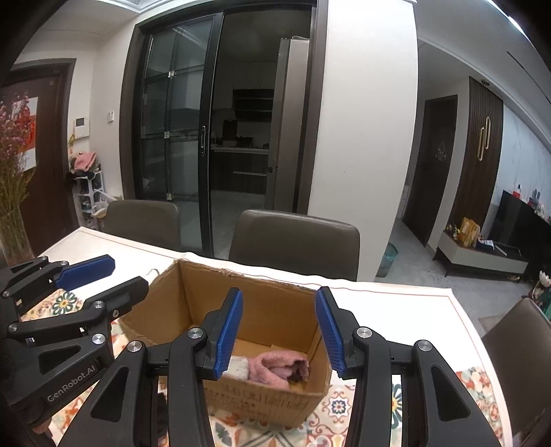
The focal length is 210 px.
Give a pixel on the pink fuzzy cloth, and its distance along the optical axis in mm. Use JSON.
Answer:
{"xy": [277, 370], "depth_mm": 278}

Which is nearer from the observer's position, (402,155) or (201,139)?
(402,155)

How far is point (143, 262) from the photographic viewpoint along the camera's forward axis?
1.672 feet

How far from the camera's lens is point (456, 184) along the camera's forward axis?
1.718m

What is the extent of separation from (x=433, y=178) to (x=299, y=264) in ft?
9.154

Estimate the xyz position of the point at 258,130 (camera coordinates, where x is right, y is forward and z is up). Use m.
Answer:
(-0.341, 3.220, 1.770)

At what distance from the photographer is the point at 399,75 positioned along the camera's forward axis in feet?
2.720

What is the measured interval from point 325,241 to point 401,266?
1.769m

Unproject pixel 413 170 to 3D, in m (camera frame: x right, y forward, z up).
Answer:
(2.183, 2.838, 1.079)

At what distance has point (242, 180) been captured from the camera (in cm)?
327.7

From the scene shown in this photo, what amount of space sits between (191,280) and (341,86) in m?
1.227

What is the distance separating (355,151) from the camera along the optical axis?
1.109 m

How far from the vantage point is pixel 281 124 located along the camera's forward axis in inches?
52.07

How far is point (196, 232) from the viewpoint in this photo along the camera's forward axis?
1.687 m

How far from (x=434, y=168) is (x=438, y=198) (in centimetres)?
48.3

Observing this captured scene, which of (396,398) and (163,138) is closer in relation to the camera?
(396,398)

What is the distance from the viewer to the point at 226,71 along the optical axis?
2629 mm

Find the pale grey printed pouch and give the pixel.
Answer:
(238, 367)

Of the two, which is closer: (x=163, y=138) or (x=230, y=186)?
(x=163, y=138)
